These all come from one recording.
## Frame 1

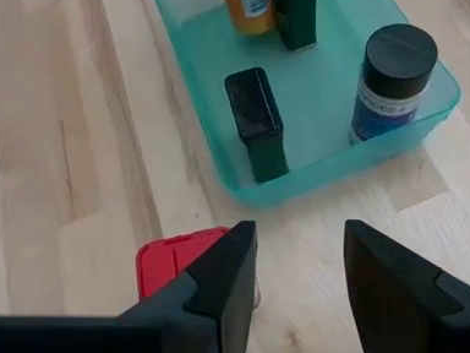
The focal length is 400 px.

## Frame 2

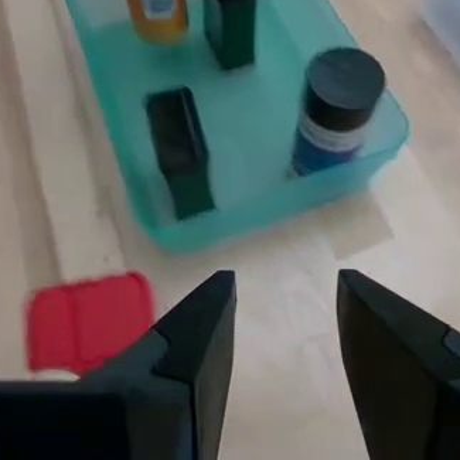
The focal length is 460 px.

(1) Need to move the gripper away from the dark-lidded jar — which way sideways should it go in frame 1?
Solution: Left.
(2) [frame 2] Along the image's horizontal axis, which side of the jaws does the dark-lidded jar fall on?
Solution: Right.
